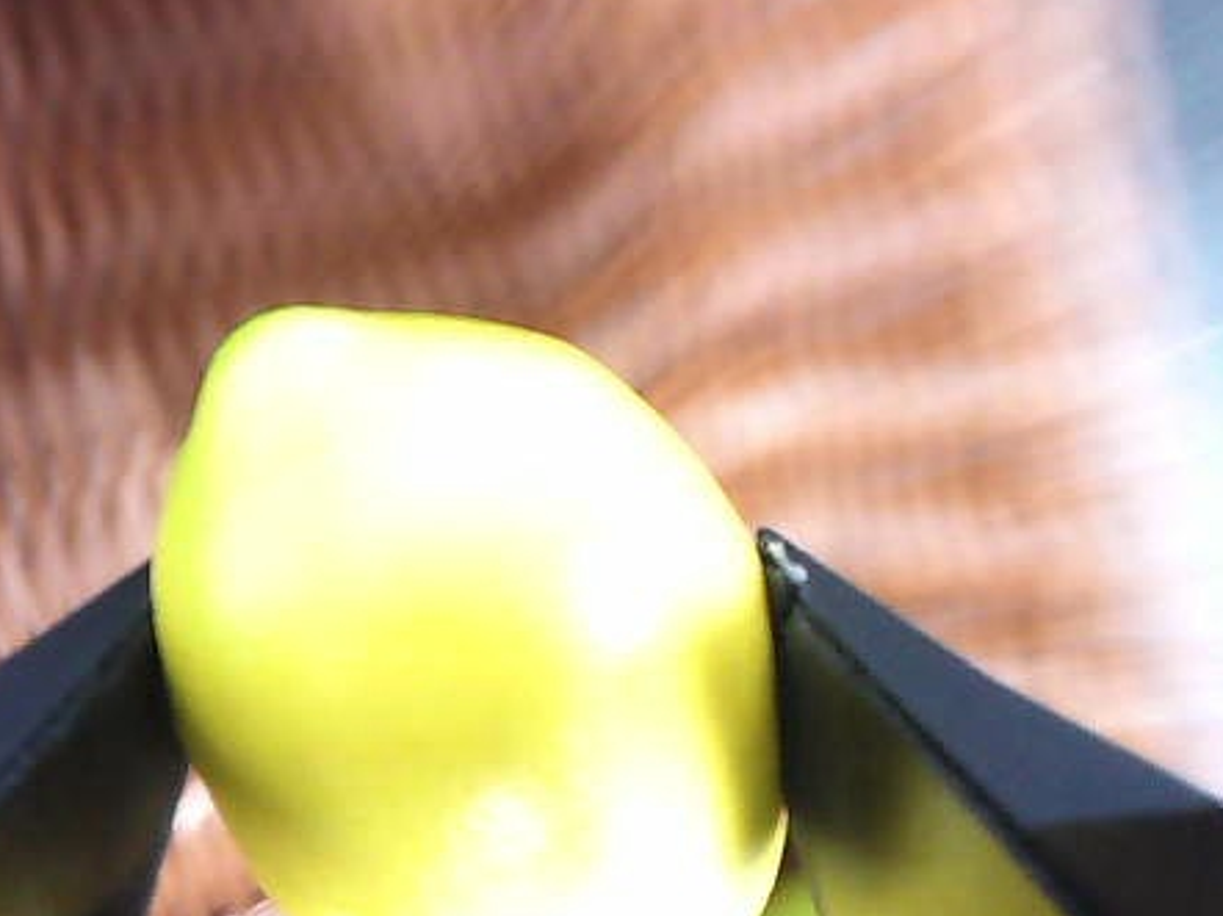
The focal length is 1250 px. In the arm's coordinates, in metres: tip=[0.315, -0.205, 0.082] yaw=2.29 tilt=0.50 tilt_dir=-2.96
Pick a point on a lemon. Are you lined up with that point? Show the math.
Lemon: at (471, 637)
Where the gripper would land: (476, 577)
Offset right in the image ~ -0.011 m
Offset up in the image ~ 0.000 m
Image right, in the arm's axes = (cos(yaw), sin(yaw)) = (cos(2.29), sin(2.29)) = (-0.659, 0.752)
Image up, in the arm's axes = (-sin(yaw), cos(yaw)) = (-0.752, -0.659)
Move = offset right * image right + offset up * image up = -0.011 * (-0.659, 0.752) + 0.000 * (-0.752, -0.659) = (0.007, -0.008) m
Goal = tip + move = (0.315, -0.205) + (0.007, -0.008) = (0.322, -0.213) m
Length of the move = sqrt(0.007**2 + (-0.008)**2) = 0.011 m
Lined up (within 0.02 m)? 0.011 < 0.02, so yes
